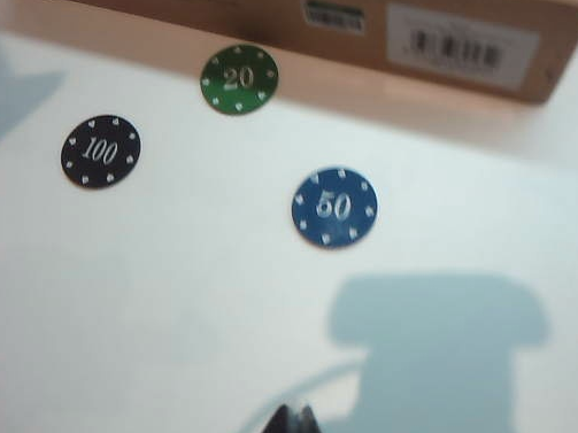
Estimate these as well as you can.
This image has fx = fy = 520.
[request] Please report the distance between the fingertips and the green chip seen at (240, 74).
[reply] 19.6 cm
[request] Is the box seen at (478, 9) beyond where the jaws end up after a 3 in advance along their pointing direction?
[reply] yes
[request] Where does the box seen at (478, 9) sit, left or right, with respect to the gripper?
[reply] right
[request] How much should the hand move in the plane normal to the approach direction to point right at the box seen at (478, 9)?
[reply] 5.6 cm right / 4.2 cm up
